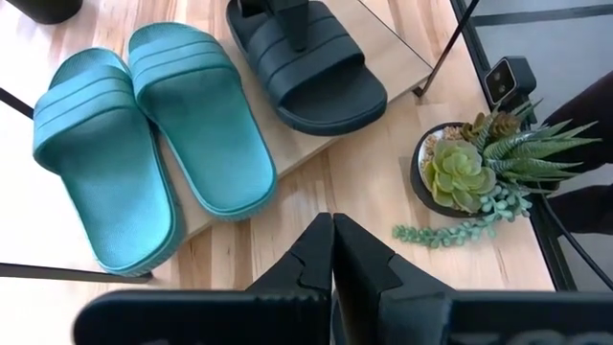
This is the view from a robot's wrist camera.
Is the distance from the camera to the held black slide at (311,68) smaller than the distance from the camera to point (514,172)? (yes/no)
Yes
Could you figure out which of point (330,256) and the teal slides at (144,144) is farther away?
teal slides at (144,144)
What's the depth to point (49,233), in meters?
0.347
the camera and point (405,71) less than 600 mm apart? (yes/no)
Yes
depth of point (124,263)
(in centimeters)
25.6
